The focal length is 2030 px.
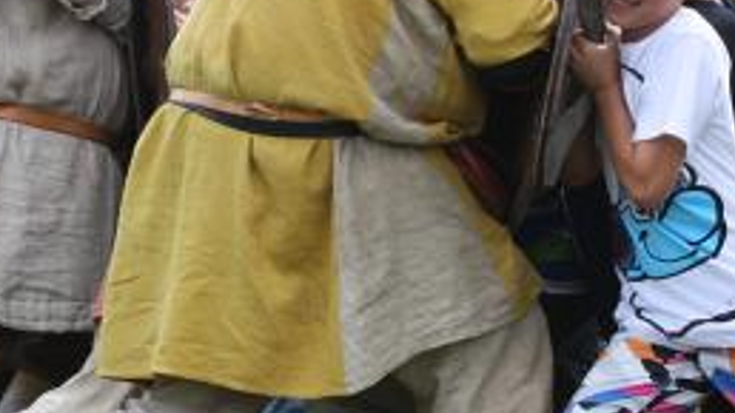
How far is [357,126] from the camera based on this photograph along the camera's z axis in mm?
4075

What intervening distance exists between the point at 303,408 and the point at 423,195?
4.36 feet

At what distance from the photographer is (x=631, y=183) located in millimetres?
4038

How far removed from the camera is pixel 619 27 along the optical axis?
415cm

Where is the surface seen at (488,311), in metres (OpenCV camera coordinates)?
(0.24, 0.21, 4.11)

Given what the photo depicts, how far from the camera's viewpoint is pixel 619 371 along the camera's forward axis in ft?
13.7

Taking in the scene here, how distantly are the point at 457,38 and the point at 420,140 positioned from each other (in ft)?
0.72

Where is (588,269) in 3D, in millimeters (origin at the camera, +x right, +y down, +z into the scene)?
(484, 138, 4532)

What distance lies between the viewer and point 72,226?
4.82 m

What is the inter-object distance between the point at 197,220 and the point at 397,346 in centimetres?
47

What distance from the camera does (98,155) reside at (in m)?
4.90

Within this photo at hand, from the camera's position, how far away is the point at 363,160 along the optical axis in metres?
4.07

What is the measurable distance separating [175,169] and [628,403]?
3.41 ft

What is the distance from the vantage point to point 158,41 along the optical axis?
16.3 ft

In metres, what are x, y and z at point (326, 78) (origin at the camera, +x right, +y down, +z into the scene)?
(-0.08, -0.25, 4.02)

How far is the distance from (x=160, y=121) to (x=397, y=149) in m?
0.53

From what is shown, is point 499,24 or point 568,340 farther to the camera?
point 568,340

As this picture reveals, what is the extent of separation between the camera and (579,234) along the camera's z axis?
14.7 feet

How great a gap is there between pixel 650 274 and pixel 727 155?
0.94ft
